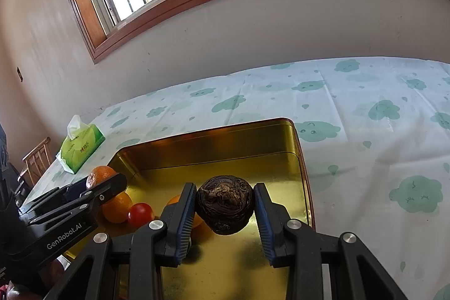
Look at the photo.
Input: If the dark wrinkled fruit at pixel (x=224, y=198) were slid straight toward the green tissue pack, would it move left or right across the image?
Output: Left.
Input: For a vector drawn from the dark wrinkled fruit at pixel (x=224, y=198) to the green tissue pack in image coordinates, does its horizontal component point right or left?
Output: Left.
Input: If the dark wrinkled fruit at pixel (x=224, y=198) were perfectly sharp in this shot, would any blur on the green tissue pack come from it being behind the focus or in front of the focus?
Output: Behind the focus.
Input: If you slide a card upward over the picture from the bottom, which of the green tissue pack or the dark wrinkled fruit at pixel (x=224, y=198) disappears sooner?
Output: The dark wrinkled fruit.
